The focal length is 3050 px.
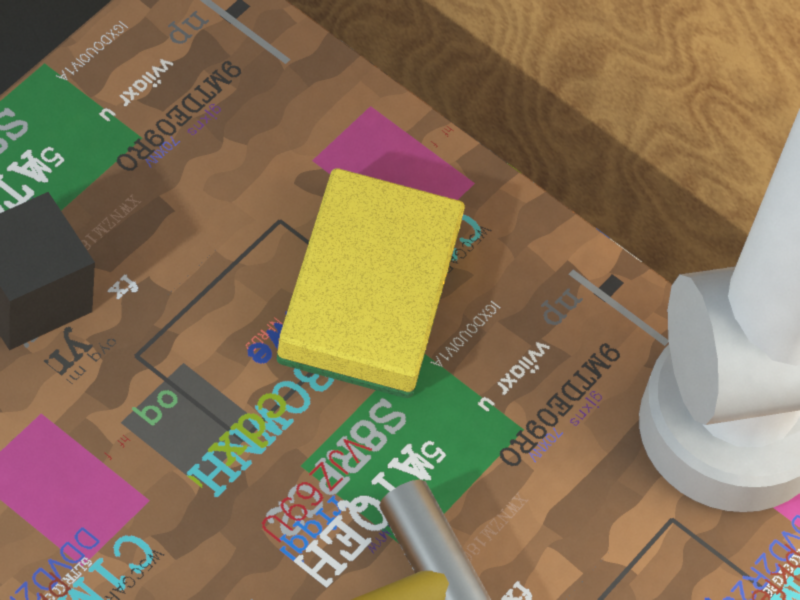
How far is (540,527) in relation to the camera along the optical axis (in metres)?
1.55

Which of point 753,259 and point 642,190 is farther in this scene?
point 642,190

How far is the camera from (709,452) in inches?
60.79

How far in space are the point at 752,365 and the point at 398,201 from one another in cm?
23.7

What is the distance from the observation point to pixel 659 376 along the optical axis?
156.4 centimetres

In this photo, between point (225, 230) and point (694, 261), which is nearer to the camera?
point (225, 230)

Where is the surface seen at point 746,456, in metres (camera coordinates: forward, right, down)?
(1.545, 0.175, 0.079)

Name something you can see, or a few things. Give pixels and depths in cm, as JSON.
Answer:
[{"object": "sponge", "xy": [370, 283], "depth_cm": 158.5}]

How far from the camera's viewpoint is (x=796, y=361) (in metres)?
1.48

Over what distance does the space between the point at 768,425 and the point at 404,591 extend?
20.2cm

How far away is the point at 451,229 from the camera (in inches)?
63.33

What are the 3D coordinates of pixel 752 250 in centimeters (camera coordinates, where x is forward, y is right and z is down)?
(143.4, 16.6, -2.3)

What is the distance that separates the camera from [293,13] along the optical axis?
1.70 meters

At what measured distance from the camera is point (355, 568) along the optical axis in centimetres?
152.6

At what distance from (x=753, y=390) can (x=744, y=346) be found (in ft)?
0.08

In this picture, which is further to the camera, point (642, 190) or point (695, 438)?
point (642, 190)

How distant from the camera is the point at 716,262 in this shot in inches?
69.11

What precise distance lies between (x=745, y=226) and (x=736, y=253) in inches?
1.08
